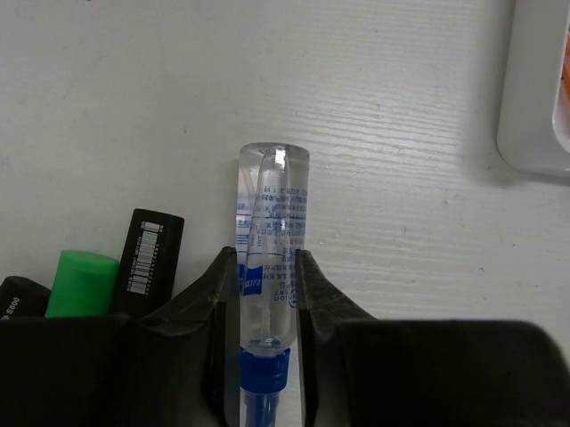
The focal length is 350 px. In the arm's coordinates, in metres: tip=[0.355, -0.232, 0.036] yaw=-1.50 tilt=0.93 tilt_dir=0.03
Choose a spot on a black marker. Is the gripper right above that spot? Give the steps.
Black marker: at (149, 260)
Spot straight below the gripper: (273, 256)
Gap right in the picture ≈ -0.056 m
Gap up in the picture ≈ -0.002 m
Picture right, in the arm's axes = (cos(yaw), sin(yaw)) = (cos(-1.50), sin(-1.50)) = (0.071, -0.997)
Picture up, in the arm's axes = (-sin(yaw), cos(yaw)) = (0.997, 0.071)
Move = gap right × picture right + gap up × picture up = -0.056 × (0.071, -0.997) + (-0.002) × (0.997, 0.071) = (-0.006, 0.056) m
Target = tip + move = (0.355, -0.232) + (-0.006, 0.056) = (0.349, -0.176) m
Distance to move = √((-0.006)² + 0.056²) = 0.056 m
Lined up (within 0.02 m)? 0.056 ≥ 0.02, so no
